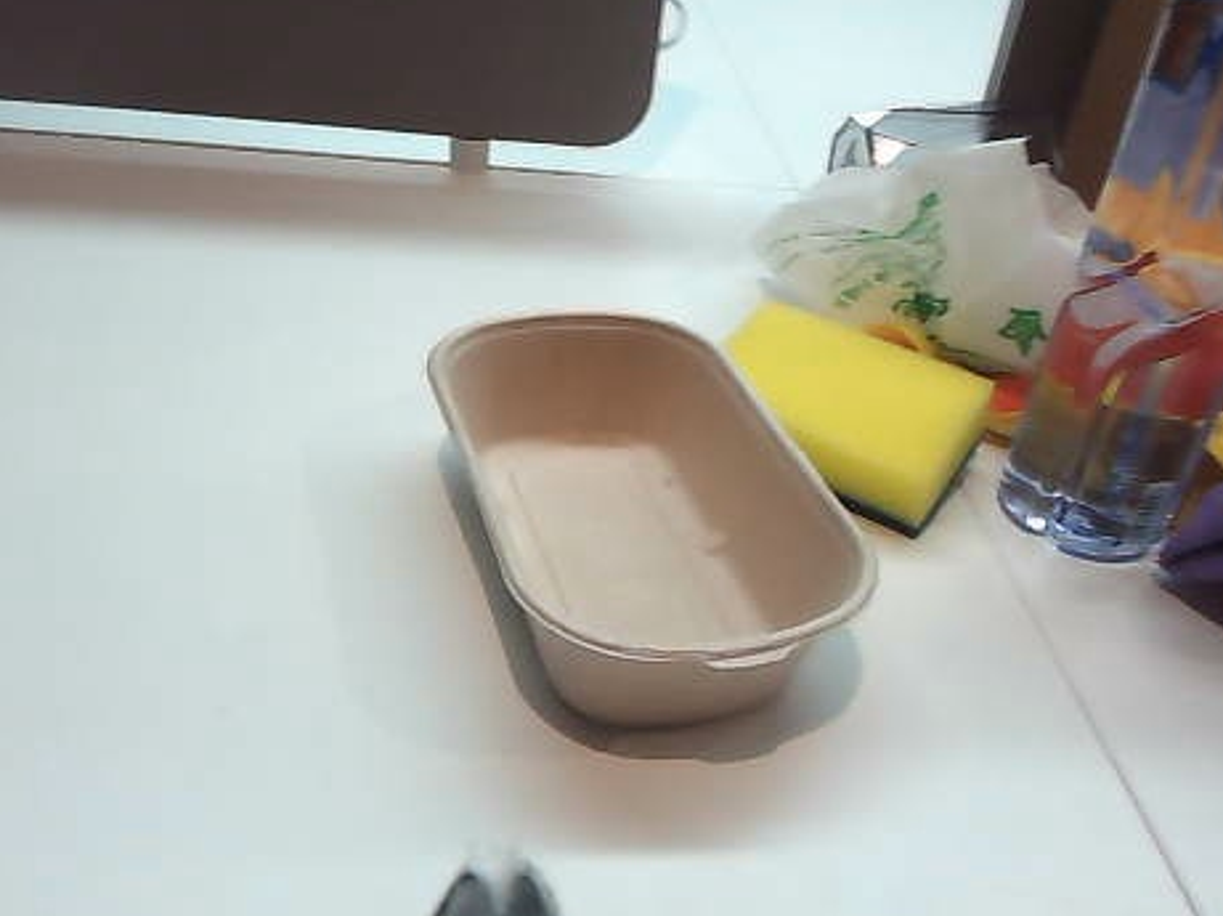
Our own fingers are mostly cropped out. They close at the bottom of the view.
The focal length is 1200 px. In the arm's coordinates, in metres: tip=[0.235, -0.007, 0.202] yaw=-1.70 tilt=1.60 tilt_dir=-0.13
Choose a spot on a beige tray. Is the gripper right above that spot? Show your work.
Beige tray: at (640, 513)
Where the gripper would land: below the image
Gap right in the image ≈ 0.025 m
Gap up in the image ≈ 0.304 m
Image right, in the arm's axes = (cos(yaw), sin(yaw)) = (cos(-1.70), sin(-1.70)) = (-0.129, -0.992)
Image up, in the arm's axes = (-sin(yaw), cos(yaw)) = (0.992, -0.129)
Move = gap right × image right + gap up × image up = 0.025 × (-0.129, -0.992) + 0.304 × (0.992, -0.129) = (0.298, -0.064) m
Goal = tip + move = (0.235, -0.007) + (0.298, -0.064) = (0.533, -0.071) m
Length of the move = √(0.298² + (-0.064)²) = 0.305 m
Lined up (within 0.02 m)? 0.305 ≥ 0.02, so no
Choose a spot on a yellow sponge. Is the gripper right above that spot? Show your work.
Yellow sponge: at (866, 412)
Where the gripper would land: below the image
Gap right in the image ≈ 0.109 m
Gap up in the image ≈ 0.337 m
Image right, in the arm's axes = (cos(yaw), sin(yaw)) = (cos(-1.70), sin(-1.70)) = (-0.129, -0.992)
Image up, in the arm's axes = (-sin(yaw), cos(yaw)) = (0.992, -0.129)
Move = gap right × image right + gap up × image up = 0.109 × (-0.129, -0.992) + 0.337 × (0.992, -0.129) = (0.320, -0.152) m
Goal = tip + move = (0.235, -0.007) + (0.320, -0.152) = (0.555, -0.159) m
Length of the move = √(0.320² + (-0.152)²) = 0.354 m
Lined up (within 0.02 m)? 0.354 ≥ 0.02, so no
